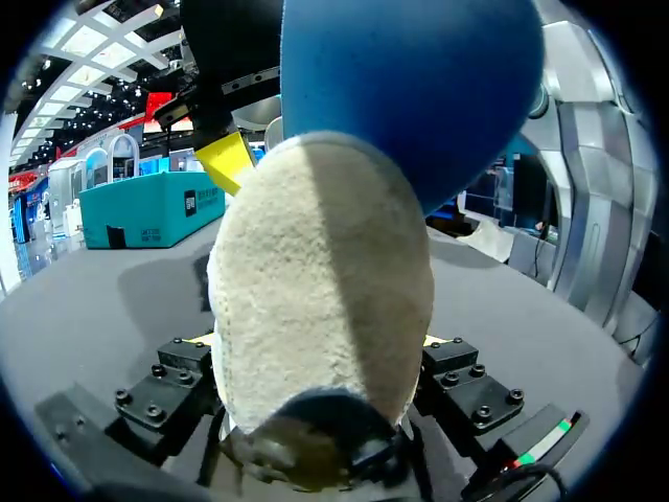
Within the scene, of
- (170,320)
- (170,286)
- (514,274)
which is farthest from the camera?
(514,274)

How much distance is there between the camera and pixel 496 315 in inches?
6.83

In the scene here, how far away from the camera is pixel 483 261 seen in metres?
0.322

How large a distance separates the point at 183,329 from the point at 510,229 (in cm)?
140.5

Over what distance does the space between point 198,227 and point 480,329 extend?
0.552 metres

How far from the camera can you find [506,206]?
64.59 inches

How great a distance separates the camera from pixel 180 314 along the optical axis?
0.168 metres

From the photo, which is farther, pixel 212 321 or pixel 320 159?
pixel 212 321

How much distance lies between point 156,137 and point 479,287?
6598mm

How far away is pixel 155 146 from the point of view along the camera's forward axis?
3.950 metres

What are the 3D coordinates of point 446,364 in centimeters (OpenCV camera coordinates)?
(4.2, 4.1, 6.3)

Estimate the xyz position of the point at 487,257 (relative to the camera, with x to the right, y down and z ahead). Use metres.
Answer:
(0.304, 0.014, 0.342)

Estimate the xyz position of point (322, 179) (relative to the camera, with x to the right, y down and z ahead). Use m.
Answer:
(-0.001, -0.013, 0.040)

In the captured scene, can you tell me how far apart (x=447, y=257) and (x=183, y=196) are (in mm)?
517

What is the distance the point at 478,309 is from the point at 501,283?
0.099 metres

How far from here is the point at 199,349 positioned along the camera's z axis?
0.065 meters

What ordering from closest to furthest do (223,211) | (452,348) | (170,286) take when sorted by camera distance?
(452,348) → (170,286) → (223,211)

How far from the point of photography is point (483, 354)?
5.04 inches

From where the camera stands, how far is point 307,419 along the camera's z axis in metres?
0.032

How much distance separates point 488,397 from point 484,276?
0.285m

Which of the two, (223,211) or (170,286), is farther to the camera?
(223,211)

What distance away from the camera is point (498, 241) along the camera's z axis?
1.545 m
